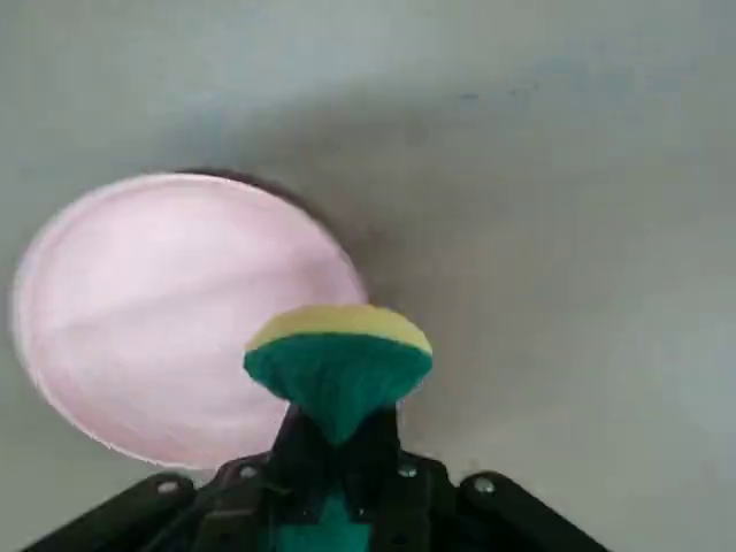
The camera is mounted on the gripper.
farther-by the spot at (702, 510) vs the spot at (171, 63) = 0.187 m
viewer distance to the spot at (270, 251) = 0.269 m
the small green-and-yellow sponge seen at (338, 372) z distance from camera = 0.131 m
the spot at (174, 44) depth from viewpoint = 0.228 m
more distant of the spot at (123, 110) / the spot at (339, 458) = The spot at (123, 110)
the spot at (213, 23) z-depth = 0.227 m
